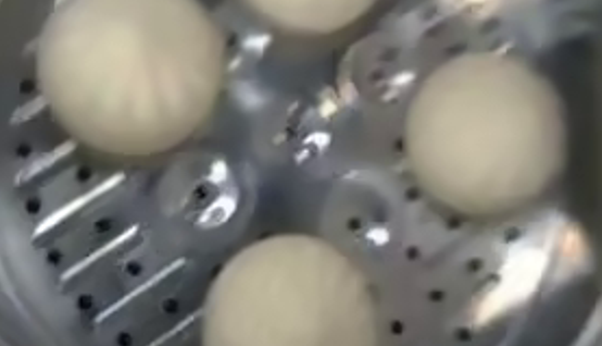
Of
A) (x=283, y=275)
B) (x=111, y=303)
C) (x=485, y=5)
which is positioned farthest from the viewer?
(x=485, y=5)

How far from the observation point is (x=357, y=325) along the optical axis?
0.281 m

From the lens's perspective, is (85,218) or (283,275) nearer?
(283,275)

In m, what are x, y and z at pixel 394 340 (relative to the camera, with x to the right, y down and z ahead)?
(0.044, 0.078, 0.328)

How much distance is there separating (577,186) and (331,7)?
13.7 cm

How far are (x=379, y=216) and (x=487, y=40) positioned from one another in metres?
0.105

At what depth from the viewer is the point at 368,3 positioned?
0.332 m

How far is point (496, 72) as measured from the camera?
321 millimetres

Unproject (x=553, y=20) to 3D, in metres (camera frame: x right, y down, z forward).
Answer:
(0.119, -0.071, 0.335)

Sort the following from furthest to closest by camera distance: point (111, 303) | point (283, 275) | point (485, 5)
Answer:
point (485, 5), point (111, 303), point (283, 275)

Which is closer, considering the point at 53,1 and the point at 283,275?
the point at 283,275

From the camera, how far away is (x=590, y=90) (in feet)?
1.051

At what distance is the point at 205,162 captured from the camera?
0.333m

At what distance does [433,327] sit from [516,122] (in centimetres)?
10.2

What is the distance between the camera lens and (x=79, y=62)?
0.970 ft

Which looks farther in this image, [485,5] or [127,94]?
[485,5]

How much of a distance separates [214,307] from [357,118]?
0.118 metres

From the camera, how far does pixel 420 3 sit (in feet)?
1.177

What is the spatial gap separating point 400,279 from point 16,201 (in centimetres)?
17.5

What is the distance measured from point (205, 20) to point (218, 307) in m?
0.127

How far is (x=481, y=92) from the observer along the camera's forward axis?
316mm

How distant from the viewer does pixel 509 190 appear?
311mm

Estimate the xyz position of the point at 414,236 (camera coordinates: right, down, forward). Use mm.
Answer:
(54, 30, 340)
